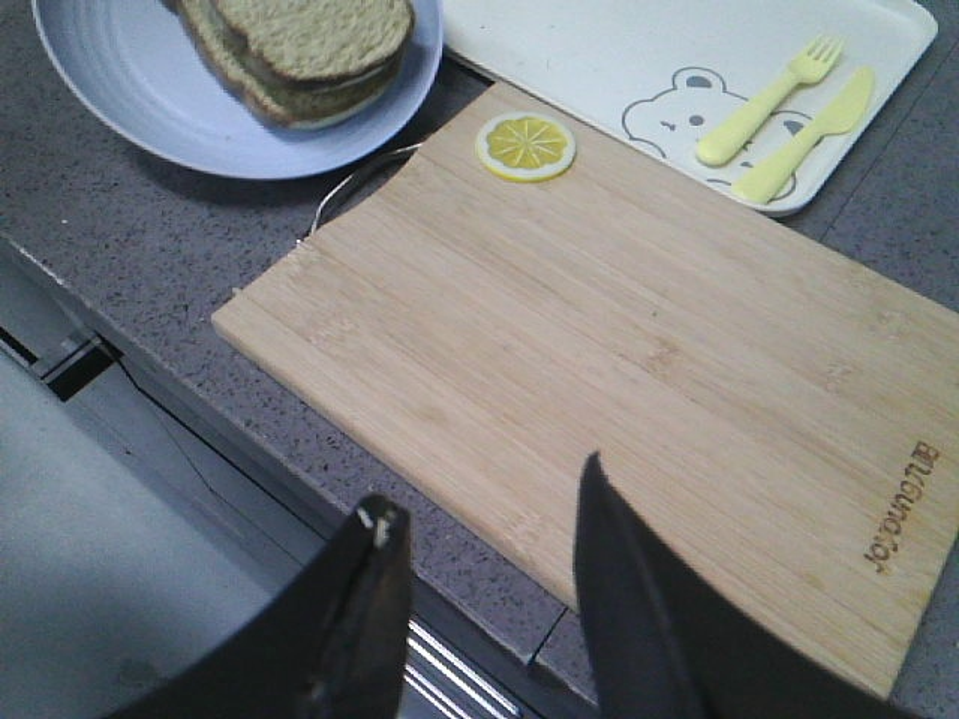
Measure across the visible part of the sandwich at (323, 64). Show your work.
Actual size ≈ 11.5 cm
Opposite edges: (209, 64), (400, 64)
Apparent size = 400 − 209 = 191 px
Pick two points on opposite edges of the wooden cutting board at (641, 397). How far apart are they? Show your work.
Actual size ≈ 32.7 cm
Opposite edges: (317, 232), (946, 552)
Apparent size = √((946 − 317)² + (552 − 232)²) = 706 px
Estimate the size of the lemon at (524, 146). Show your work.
Actual size ≈ 5.9 cm
Opposite edges: (475, 146), (576, 146)
Apparent size = 576 − 475 = 101 px
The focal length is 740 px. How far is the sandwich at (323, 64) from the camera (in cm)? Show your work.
Distance = focal length × actual size / apparent size = 740 × 11.5 / 191 = 44.6 cm
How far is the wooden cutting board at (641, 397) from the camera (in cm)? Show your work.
Distance = focal length × actual size / apparent size = 740 × 32.7 / 706 = 34.3 cm
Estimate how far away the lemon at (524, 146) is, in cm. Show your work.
Distance = focal length × actual size / apparent size = 740 × 5.9 / 101 = 43.2 cm
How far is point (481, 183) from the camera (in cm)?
41.9
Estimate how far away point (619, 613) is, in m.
0.087
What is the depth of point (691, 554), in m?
0.305
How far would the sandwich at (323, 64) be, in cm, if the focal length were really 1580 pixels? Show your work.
Distance = focal length × actual size / apparent size = 1580 × 11.5 / 191 = 95.1 cm
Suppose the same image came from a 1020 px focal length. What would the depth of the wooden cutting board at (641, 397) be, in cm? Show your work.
Distance = focal length × actual size / apparent size = 1020 × 32.7 / 706 = 47.2 cm
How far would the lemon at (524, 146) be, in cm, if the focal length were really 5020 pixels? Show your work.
Distance = focal length × actual size / apparent size = 5020 × 5.9 / 101 = 293.2 cm
